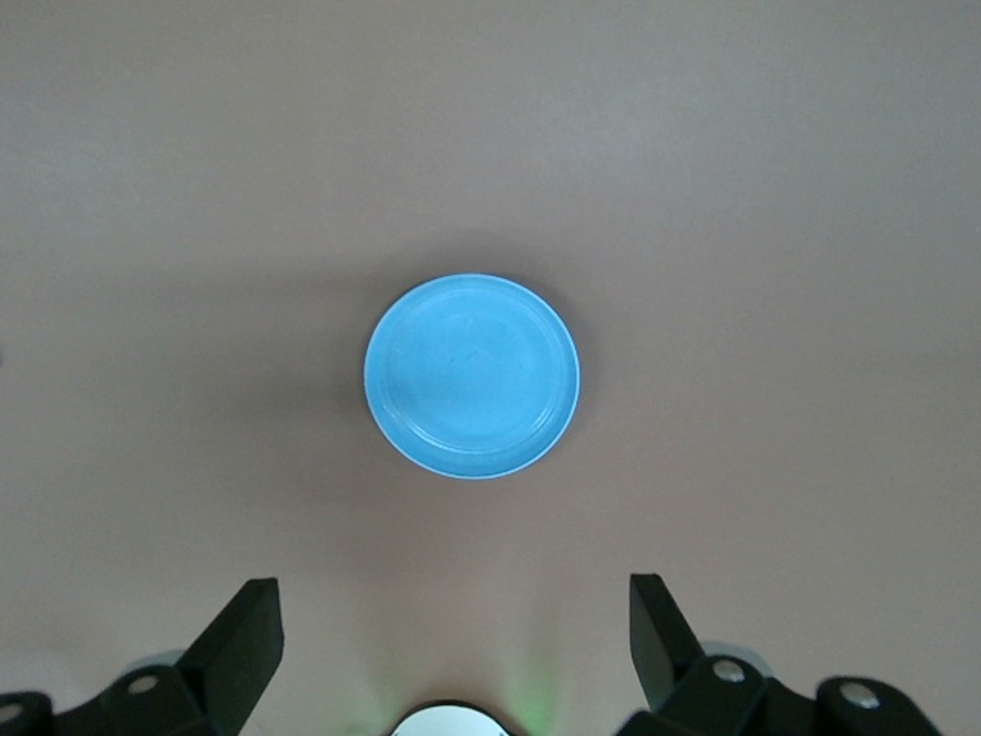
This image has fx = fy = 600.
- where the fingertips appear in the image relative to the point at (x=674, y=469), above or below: below
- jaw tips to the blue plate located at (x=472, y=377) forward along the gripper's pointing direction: 40.6 cm
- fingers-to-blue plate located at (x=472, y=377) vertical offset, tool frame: 0.6 cm up
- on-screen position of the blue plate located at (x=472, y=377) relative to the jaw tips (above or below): above
